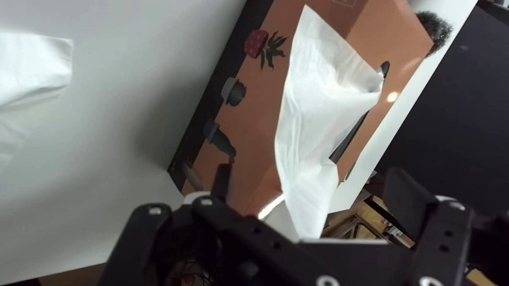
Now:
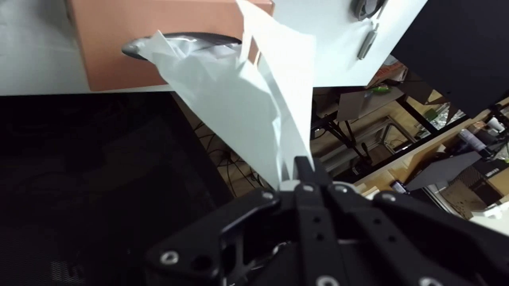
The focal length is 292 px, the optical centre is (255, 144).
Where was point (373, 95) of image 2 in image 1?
hidden
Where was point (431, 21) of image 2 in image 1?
[409, 129]
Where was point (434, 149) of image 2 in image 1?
hidden
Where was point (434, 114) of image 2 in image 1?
hidden
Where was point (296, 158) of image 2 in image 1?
moved
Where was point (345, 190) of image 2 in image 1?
on the gripper
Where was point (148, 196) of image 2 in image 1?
out of view
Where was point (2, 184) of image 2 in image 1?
out of view
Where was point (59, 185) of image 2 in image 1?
out of view
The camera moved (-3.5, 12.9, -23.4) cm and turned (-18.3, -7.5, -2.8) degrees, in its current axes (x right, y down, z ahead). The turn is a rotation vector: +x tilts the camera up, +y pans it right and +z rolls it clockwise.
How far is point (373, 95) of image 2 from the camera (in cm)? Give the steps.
Same point in image 1: hidden, so can't triangulate
Depth by eye ≈ 208.4 cm
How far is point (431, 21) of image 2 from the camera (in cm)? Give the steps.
Same point in image 1: (409, 129)
Lens distortion: small
Corrected for the turn = (409, 129) rotated by (18.3, 7.5, 2.8) degrees = (479, 35)
Parallax in x = 479 − 431 = 48 px
Pixels from centre = 479 − 255 = 224 px
Depth = (focal length × move right − pixels from centre × move ahead) ÷ parallax = (292 × (-3.5) − 224 × (-23.4)) ÷ 48 = (-1022 − (-5241.6)) ÷ 48 = 4219.6 ÷ 48 = 87.9 cm
